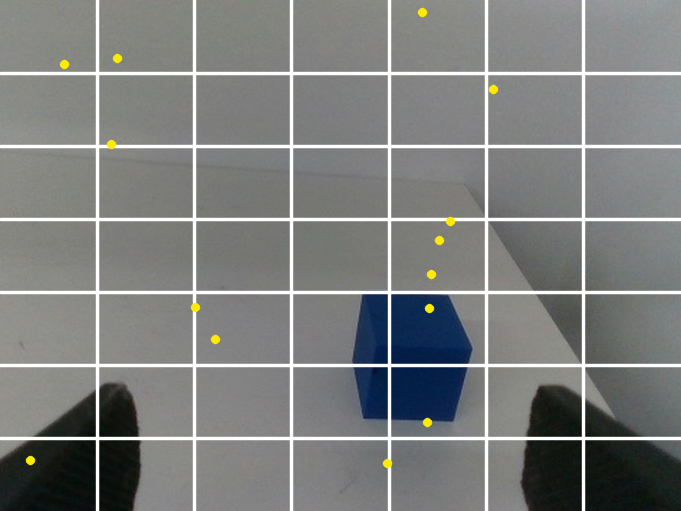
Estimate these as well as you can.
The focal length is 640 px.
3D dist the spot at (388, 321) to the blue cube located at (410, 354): 0.023 metres
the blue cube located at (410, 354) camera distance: 0.325 metres
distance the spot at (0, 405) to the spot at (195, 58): 0.365 metres
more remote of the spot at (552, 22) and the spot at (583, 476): The spot at (552, 22)
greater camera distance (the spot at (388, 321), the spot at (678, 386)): The spot at (678, 386)
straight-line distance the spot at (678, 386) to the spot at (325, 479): 0.346 metres
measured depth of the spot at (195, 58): 0.576 metres
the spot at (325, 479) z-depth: 0.303 metres
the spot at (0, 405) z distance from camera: 0.317 metres
